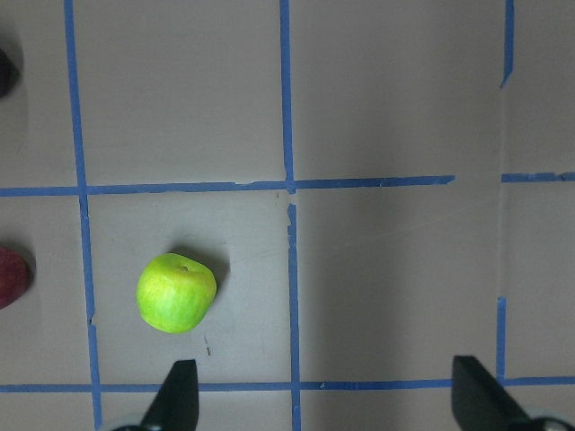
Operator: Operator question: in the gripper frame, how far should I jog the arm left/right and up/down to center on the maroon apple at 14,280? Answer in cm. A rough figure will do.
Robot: left: 32 cm, down: 5 cm
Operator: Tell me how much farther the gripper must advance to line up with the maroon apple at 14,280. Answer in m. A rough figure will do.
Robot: approx. 0.29 m
